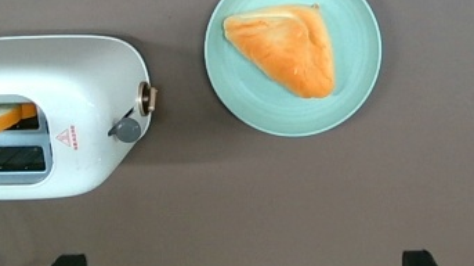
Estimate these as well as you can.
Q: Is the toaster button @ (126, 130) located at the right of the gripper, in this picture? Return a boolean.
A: false
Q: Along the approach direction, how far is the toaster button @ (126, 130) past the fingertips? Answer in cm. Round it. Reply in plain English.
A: Only counting the approach direction, the toaster button @ (126, 130) is forward of the fingertip plane by 34 centimetres.
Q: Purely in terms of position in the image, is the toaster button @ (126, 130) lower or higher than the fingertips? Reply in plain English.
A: The toaster button @ (126, 130) is higher in the image.
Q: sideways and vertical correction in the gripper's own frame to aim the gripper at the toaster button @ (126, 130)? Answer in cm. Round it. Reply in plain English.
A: In the gripper's frame, pointing the fingers straight at the toaster button @ (126, 130) calls for a shift of 14 centimetres to the left and 5 centimetres down.
